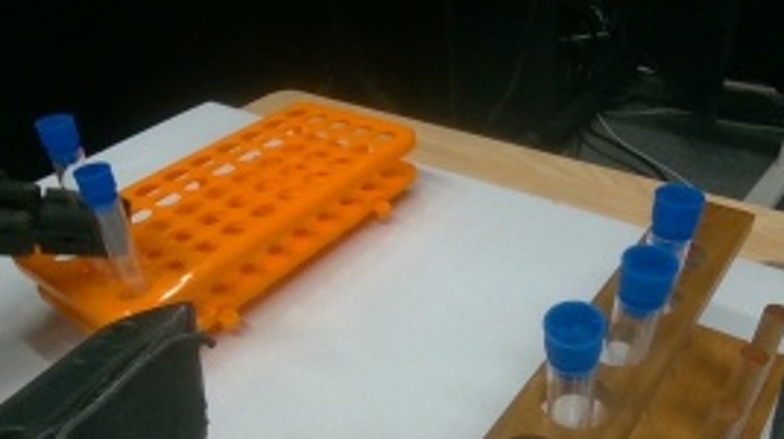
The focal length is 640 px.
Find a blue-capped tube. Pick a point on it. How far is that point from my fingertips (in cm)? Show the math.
Where the fingertips would meet: at (473, 334), depth ≈ 11.2 cm
Blue-capped tube: at (650, 261), depth ≈ 18.8 cm
Ahead = object depth - fingertip depth = 18.8 - 11.2 = 7.6 cm
Right of the fingertips ≈ 5.8 cm
Down from the fingertips ≈ -1.7 cm
Straight-line distance = √(ahead² + right² + down²) = √(7.6² + 5.8² + (-1.7)²) = 9.7 cm
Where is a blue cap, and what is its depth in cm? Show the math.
Pixel: (571, 320)
Opposite edges: (574, 302), (574, 373)
Span in the image = 373 - 302 = 71 px
Physical span ≈ 1.9 cm
Depth = focal length · physical span / span in the image = 640 · 1.9 / 71 = 17.1 cm
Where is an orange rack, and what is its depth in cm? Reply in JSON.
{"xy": [235, 215], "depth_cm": 37.7}
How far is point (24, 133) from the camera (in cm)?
106.4
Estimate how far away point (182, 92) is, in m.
1.360
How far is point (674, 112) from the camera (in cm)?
196.5
